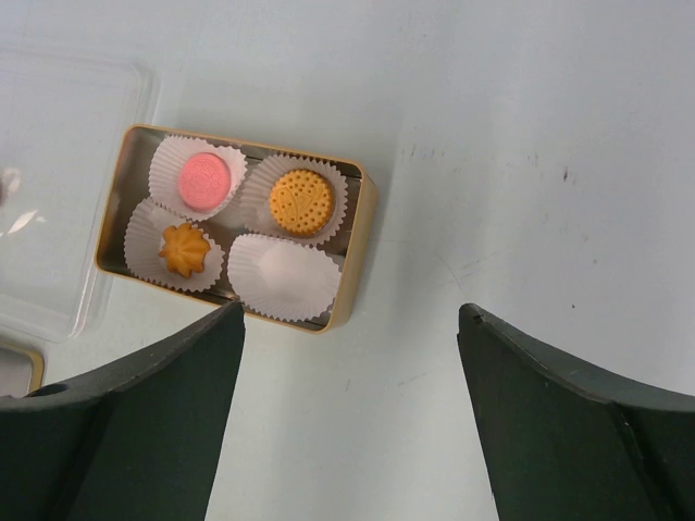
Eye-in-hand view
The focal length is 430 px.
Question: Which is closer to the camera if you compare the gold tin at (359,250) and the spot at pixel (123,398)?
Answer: spot at pixel (123,398)

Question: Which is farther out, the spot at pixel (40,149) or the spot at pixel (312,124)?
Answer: spot at pixel (40,149)

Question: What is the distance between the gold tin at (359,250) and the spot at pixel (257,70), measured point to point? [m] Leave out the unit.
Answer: 0.177

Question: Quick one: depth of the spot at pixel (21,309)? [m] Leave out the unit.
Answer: 0.390

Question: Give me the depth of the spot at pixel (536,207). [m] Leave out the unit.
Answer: 0.288

